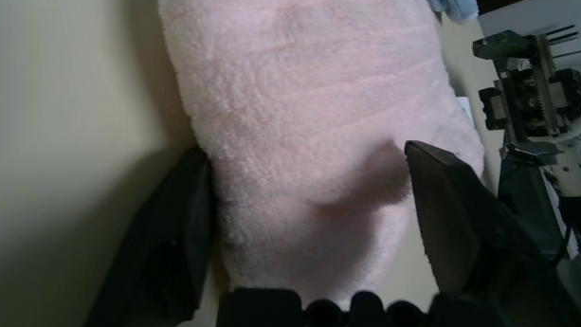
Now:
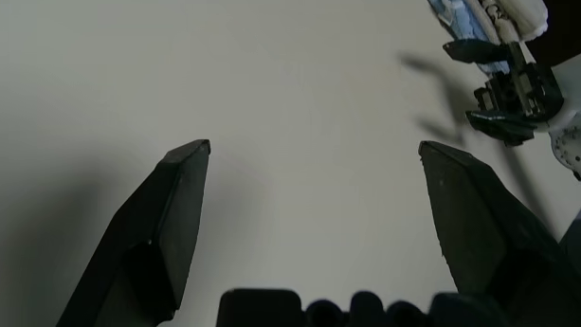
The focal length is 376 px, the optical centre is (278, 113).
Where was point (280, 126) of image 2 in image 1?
hidden
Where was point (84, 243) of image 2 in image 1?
out of view
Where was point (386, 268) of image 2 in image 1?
out of view
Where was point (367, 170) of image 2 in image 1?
hidden
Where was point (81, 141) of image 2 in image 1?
out of view
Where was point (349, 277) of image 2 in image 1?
out of view
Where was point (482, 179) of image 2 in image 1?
on the gripper
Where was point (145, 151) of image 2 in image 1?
out of view
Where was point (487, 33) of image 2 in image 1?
out of view
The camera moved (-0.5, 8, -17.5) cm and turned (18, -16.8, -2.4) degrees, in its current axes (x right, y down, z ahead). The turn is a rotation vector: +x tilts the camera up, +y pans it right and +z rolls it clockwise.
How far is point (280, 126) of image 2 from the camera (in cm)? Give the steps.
Match in image 1: hidden, so can't triangulate
Estimated depth ≈ 26.7 cm
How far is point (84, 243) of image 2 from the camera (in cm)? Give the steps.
Match in image 1: out of view, so can't triangulate
Estimated depth ≈ 17.1 cm
